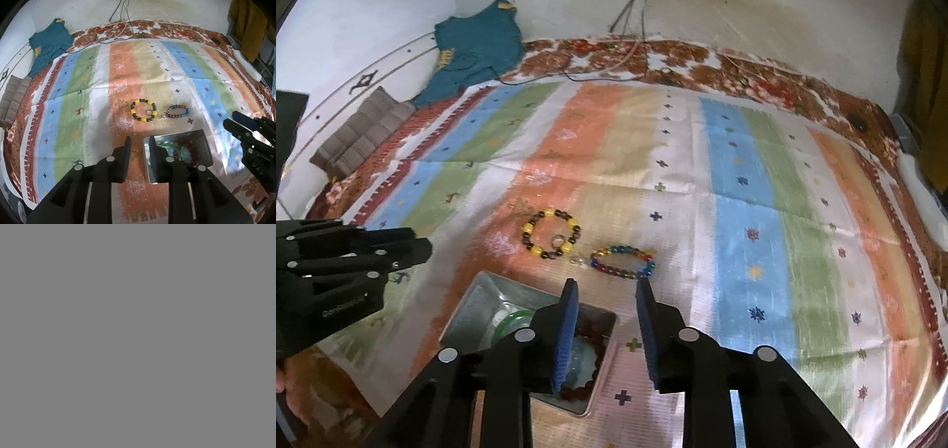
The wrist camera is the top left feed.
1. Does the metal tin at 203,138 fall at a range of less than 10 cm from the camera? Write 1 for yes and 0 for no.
0
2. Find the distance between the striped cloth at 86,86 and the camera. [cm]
~34.9 cm
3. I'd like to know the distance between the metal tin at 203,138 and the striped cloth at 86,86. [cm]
~40.3 cm
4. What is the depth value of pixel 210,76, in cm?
~40.8 cm
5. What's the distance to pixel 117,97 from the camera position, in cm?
~32.5 cm
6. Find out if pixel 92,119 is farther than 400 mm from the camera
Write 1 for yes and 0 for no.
0
